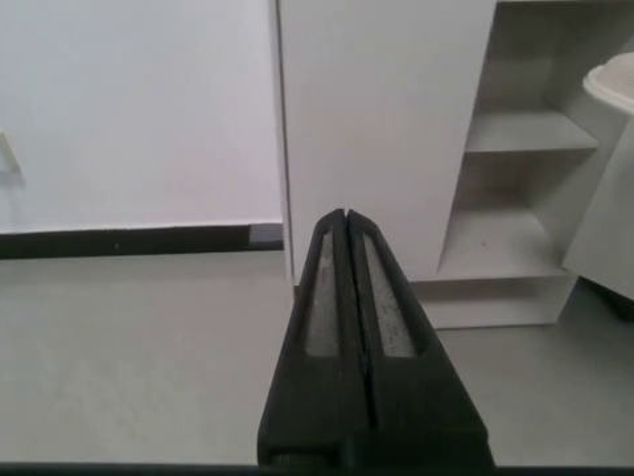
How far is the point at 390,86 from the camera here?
0.482 metres

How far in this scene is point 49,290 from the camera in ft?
2.673

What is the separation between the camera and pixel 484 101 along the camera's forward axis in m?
0.723

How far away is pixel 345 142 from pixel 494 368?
1.523 ft

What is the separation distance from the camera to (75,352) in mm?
716

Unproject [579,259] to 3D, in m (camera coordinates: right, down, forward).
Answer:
(0.394, 0.033, 0.652)

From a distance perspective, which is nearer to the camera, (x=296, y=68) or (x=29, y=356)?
(x=296, y=68)

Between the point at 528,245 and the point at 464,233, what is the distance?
0.351 feet

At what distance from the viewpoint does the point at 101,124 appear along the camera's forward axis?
2.413 ft

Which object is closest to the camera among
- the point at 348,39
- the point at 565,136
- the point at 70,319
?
the point at 348,39

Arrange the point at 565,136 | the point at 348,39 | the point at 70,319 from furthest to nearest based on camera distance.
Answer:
1. the point at 70,319
2. the point at 565,136
3. the point at 348,39

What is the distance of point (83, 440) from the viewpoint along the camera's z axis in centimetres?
60.7

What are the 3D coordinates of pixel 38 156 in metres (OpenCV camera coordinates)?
(-0.498, -0.146, 0.760)

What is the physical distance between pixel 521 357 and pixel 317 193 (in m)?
0.465

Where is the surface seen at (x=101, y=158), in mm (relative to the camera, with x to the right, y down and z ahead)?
(-389, -144, 770)

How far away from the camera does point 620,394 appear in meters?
0.687

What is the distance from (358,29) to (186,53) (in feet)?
1.152

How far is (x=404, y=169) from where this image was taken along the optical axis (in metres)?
0.548

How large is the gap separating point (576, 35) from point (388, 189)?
38.3 centimetres

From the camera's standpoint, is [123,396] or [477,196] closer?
[123,396]

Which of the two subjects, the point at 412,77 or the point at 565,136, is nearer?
the point at 412,77

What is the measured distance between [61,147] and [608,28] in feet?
2.838

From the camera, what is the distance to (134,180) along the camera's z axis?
0.799 metres
